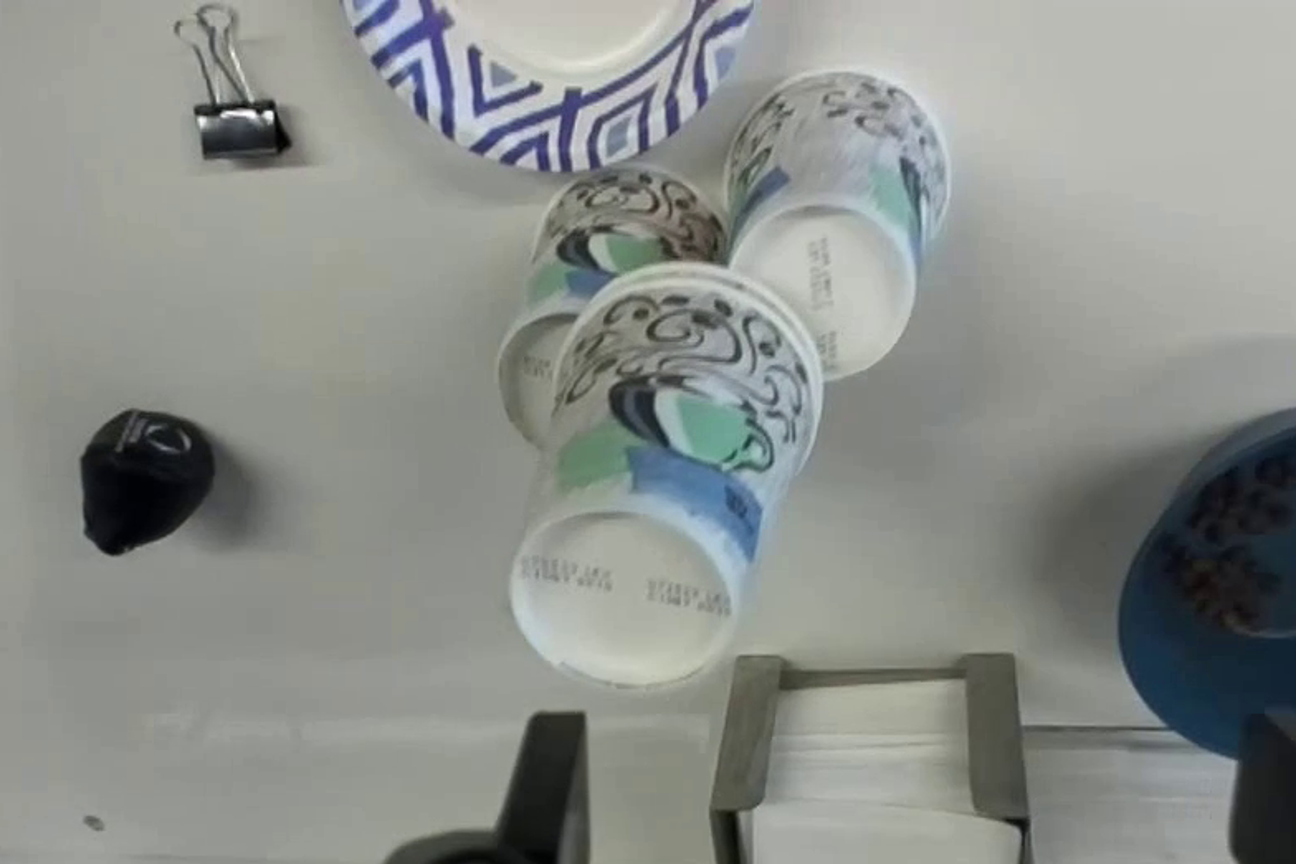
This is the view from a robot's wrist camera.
Q1. If the photo were rotated 90 degrees clockwise, which would be further right: the white patterned cup near (678, 440) or the top cup near (840, 151)?
A1. the top cup

Q2. For a person facing the camera, which one is on their right, the white patterned cup near (678, 440) or the binder clip?
A2. the binder clip

Q3. If the image is revealed gradually from the bottom up, which of the top cup near (840, 151) or the white patterned cup near (678, 440) appears first?
A3. the white patterned cup

Q4. From the camera's view, which side of the binder clip should I push, right or left, to slide it toward the top cup near (840, 151)?
A4. left

